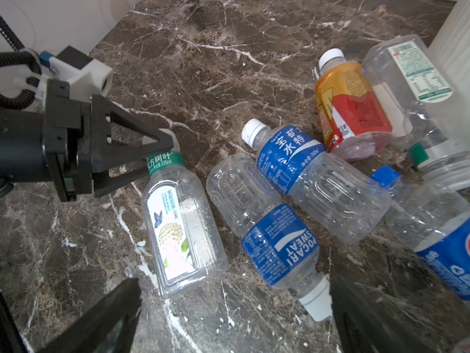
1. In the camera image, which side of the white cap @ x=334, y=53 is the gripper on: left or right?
left
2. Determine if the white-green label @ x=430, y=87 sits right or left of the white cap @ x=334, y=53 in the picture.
right
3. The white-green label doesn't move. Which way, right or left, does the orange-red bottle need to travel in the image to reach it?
right
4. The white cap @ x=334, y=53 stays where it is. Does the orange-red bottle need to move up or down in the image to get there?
up
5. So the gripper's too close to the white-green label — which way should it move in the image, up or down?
down
